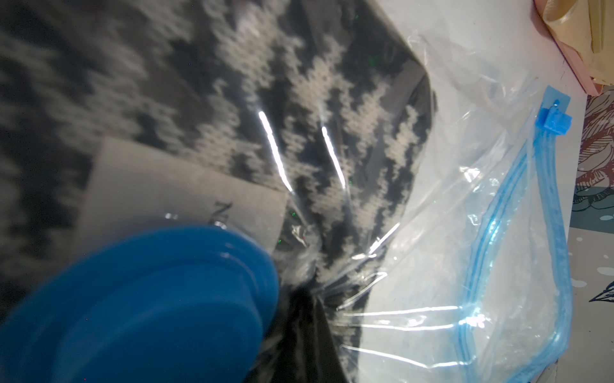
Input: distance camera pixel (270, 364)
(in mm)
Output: 94 mm
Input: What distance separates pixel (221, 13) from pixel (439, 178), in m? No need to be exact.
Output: 0.16 m
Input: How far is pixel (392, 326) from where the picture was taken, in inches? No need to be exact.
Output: 6 in
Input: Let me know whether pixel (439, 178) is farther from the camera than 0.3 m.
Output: no
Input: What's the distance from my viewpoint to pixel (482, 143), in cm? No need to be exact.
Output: 19 cm
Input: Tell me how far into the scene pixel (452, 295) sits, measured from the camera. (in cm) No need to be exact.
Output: 18 cm
